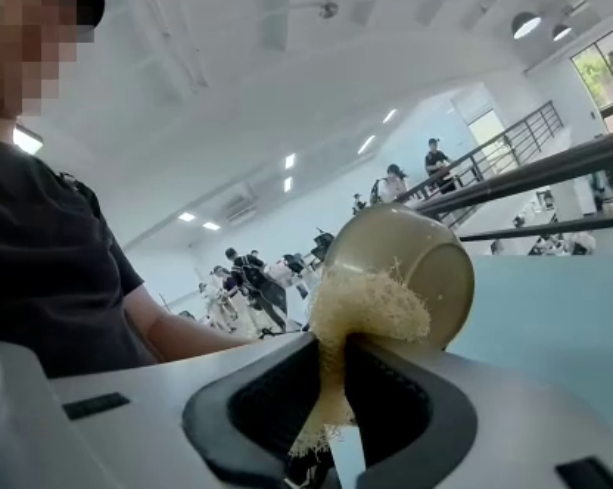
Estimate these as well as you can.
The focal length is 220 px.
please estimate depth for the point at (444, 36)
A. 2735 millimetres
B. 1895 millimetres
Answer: A
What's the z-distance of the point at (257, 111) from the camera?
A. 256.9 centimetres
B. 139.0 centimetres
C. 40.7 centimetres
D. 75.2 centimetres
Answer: A
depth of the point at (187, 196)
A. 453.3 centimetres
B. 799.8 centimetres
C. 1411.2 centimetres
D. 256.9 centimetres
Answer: D
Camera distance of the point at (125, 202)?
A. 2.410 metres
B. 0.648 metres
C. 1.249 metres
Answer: A
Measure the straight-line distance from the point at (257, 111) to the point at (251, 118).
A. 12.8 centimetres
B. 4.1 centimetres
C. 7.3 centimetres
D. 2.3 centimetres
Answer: A
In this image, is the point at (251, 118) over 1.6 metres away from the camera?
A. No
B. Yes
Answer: B
